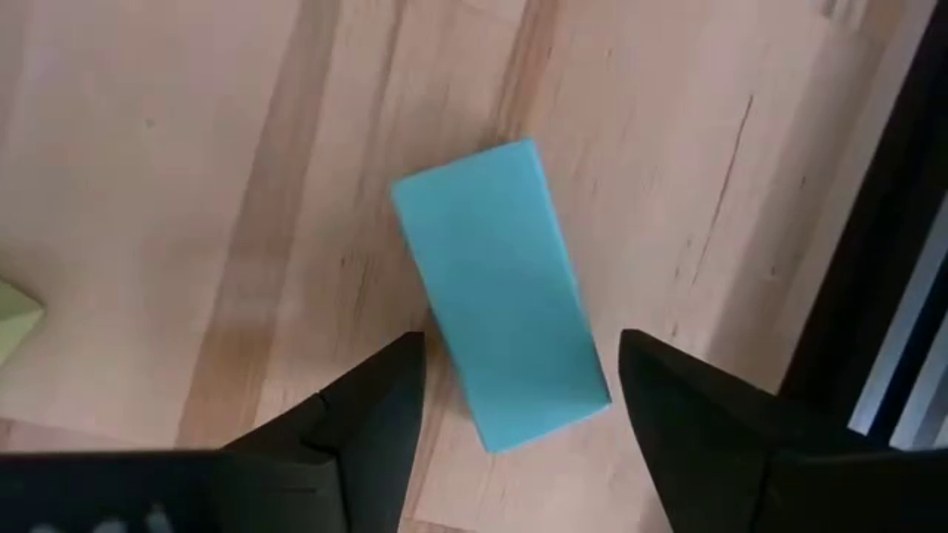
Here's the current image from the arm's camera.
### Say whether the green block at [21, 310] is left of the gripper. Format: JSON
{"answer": true}

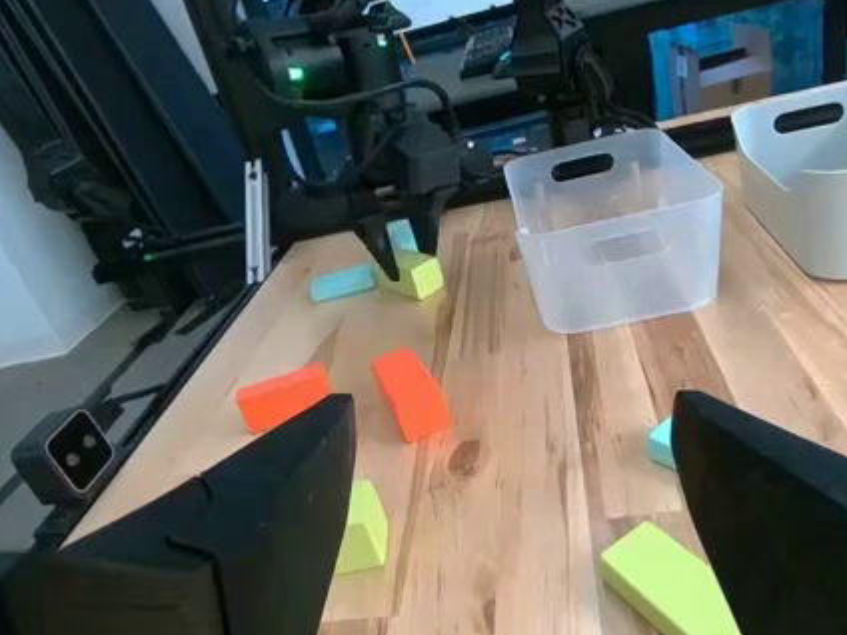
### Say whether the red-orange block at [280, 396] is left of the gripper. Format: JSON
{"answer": true}

